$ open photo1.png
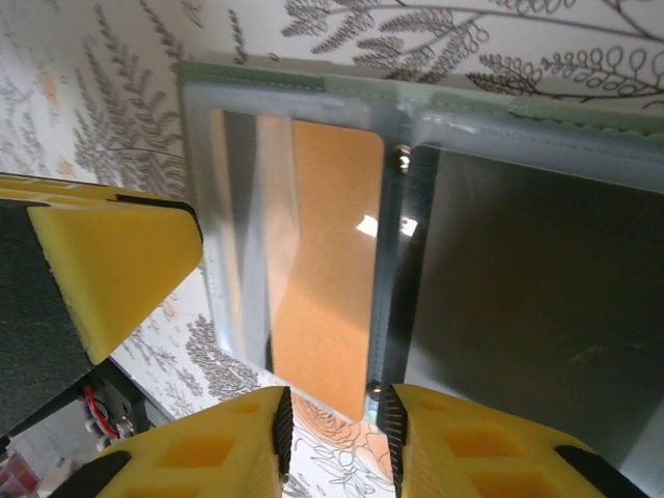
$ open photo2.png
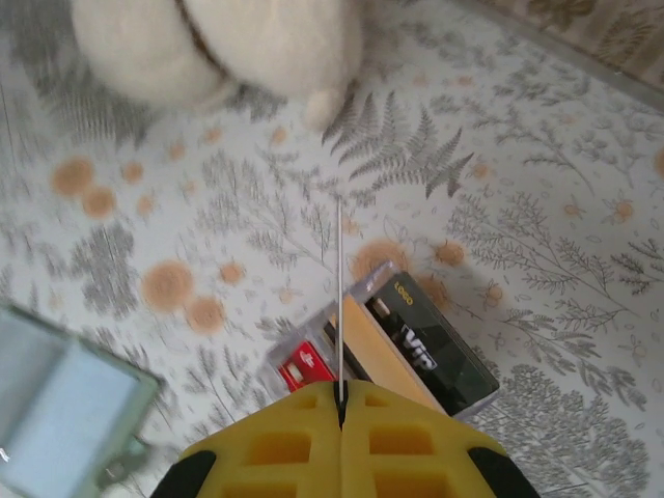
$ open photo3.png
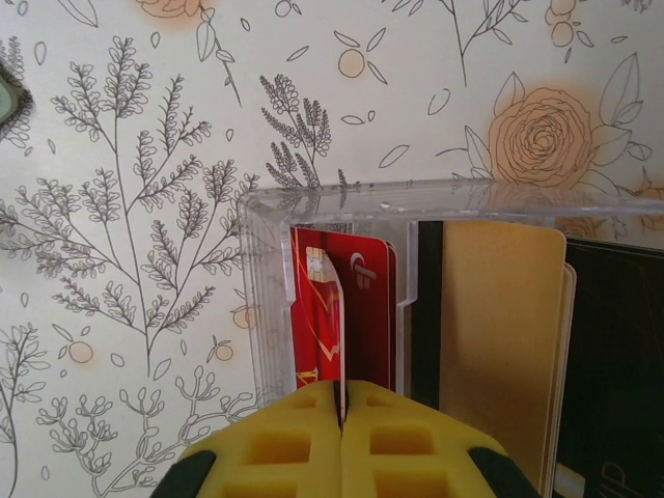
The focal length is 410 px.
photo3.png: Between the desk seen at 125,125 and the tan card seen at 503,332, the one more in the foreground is the tan card.
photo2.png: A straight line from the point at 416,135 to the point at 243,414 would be 0.269 m long.
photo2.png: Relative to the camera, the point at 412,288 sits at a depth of 0.243 m.
